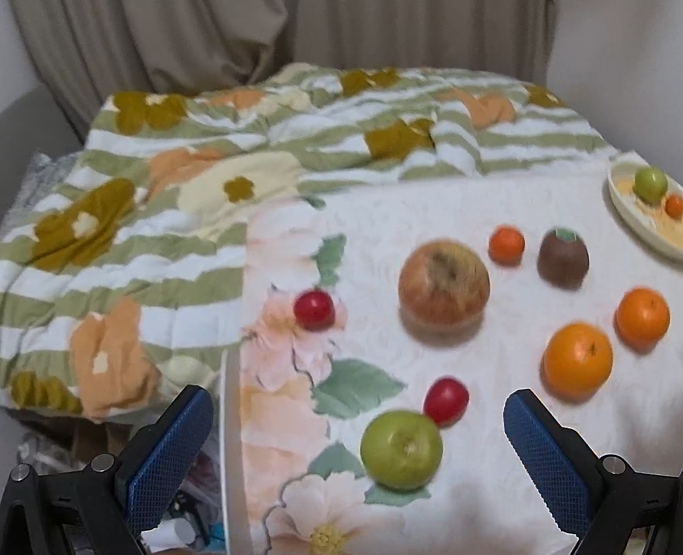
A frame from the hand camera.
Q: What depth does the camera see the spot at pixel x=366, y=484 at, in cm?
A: 20.5 cm
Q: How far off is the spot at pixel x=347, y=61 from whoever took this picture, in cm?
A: 126.5 cm
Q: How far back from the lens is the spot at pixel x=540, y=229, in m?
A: 0.337 m
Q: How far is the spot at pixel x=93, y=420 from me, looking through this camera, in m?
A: 0.495 m
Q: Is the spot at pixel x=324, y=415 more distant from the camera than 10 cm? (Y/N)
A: Y
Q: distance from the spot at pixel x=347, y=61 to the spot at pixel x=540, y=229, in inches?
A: 50.5 in
